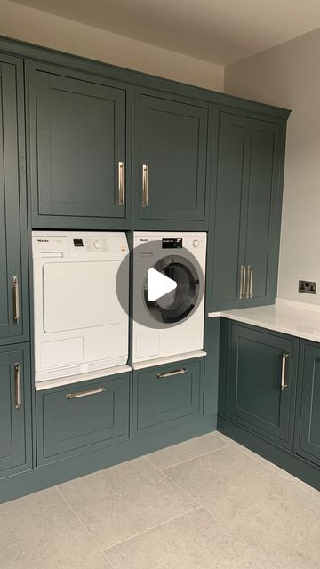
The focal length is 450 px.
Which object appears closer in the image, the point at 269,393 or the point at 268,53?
the point at 269,393

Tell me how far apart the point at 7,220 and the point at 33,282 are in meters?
0.34

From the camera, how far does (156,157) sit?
8.66 feet

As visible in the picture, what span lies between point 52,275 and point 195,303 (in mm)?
1002

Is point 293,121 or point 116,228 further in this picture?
point 293,121

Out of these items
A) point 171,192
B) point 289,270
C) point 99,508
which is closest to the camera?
point 99,508

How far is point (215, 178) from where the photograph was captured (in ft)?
9.55

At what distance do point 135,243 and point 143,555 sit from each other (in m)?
1.58

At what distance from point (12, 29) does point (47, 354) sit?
1.93 meters

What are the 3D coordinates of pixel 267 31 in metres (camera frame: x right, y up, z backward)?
(0.71, 1.68, -2.97)

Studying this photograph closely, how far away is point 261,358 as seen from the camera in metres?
2.81

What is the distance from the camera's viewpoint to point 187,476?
2617 millimetres

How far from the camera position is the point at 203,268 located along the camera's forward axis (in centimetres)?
293

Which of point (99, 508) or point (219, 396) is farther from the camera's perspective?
point (219, 396)

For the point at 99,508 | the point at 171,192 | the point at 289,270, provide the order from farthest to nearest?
the point at 289,270 > the point at 171,192 > the point at 99,508

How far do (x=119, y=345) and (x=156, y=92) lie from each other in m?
1.48

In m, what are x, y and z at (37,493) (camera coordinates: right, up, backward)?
(-0.66, -1.14, -2.43)

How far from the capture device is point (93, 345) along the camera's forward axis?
2537 millimetres

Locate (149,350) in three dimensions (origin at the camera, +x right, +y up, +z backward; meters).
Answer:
(-0.06, -0.41, -2.77)

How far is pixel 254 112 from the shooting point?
301 centimetres

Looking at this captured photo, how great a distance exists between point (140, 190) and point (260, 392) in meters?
1.46

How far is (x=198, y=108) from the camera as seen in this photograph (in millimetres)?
2762

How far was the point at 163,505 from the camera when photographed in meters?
2.34
